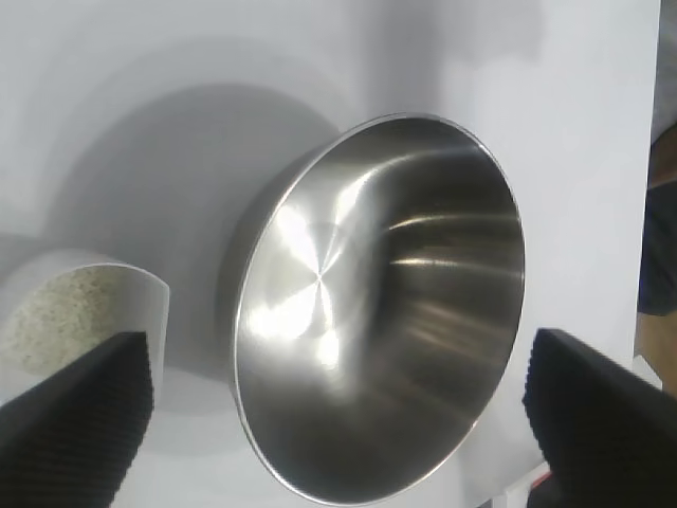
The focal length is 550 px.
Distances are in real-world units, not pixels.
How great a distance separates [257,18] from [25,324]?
0.215 meters

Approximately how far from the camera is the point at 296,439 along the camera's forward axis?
311mm

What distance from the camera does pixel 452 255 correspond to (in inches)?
14.37

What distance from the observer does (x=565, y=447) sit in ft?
0.351

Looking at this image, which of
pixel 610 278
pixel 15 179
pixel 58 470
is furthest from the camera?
pixel 610 278

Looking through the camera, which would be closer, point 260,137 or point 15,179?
point 15,179

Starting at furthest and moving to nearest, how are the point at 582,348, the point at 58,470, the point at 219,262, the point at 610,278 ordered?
the point at 610,278
the point at 219,262
the point at 582,348
the point at 58,470

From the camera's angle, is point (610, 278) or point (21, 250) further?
point (610, 278)

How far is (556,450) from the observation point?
0.363ft

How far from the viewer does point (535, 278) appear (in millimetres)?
523

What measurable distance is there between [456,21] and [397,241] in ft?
0.608

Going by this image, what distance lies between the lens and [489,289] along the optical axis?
1.160ft

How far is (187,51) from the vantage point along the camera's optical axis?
31.3 centimetres

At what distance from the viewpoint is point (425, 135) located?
292mm

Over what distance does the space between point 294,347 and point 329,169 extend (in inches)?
4.80

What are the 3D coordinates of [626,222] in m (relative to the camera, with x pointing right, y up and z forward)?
(0.322, 0.020, 0.630)

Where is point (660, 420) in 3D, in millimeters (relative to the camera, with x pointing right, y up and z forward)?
(47, -27, 82)

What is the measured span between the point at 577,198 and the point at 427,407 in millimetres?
313

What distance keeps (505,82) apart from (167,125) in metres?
0.294

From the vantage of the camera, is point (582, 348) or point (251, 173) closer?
point (582, 348)

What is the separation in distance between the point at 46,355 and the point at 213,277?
0.321 feet

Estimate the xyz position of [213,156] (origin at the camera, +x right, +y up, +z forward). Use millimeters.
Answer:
(-79, 50, 328)

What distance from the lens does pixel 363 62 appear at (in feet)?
1.264
